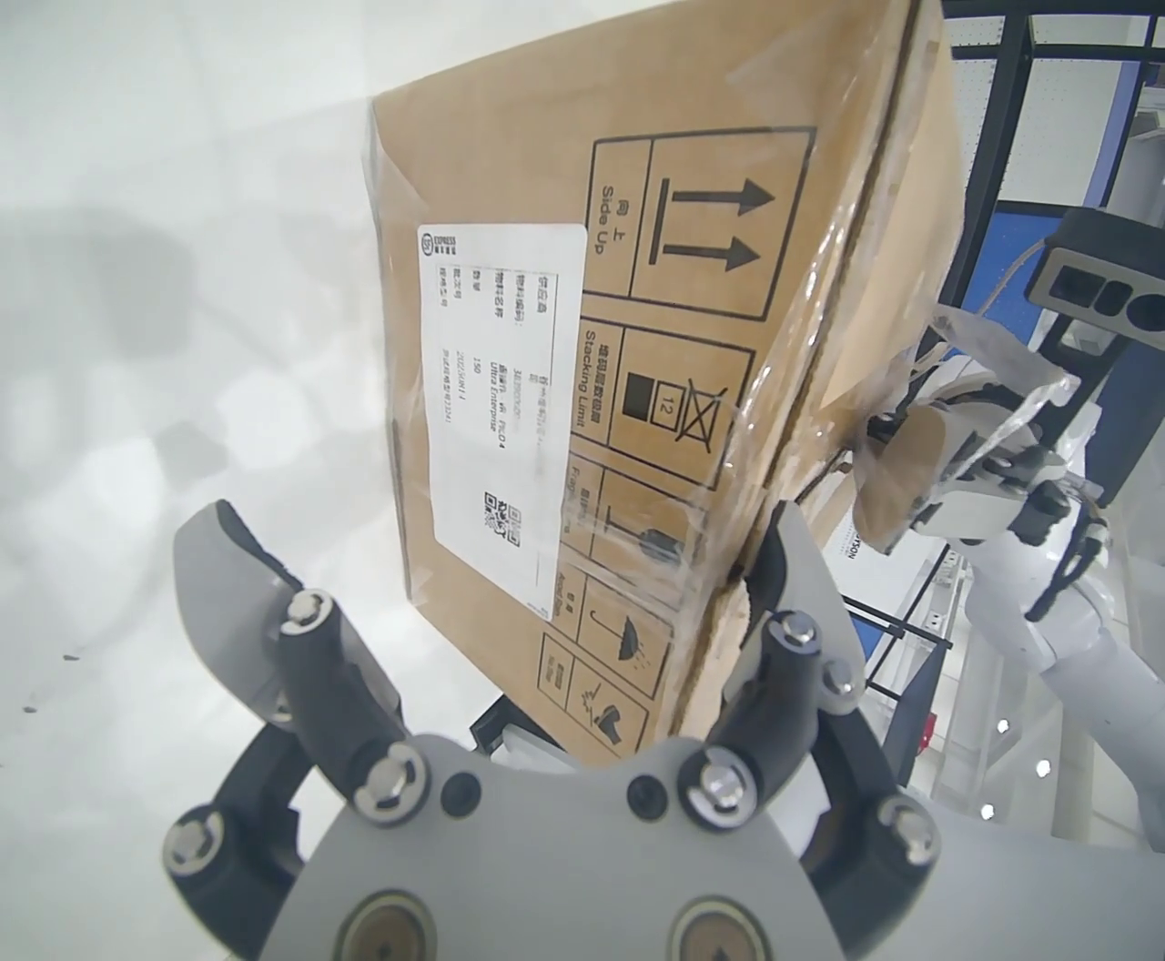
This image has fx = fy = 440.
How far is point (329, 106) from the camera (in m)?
0.133
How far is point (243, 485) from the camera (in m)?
0.154
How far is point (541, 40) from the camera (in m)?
0.093
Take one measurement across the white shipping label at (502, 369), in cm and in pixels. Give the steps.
Actual span ≈ 12.3 cm
Edge pixels: (502, 225), (502, 589)
Span in the image = 589 − 225 = 364 px
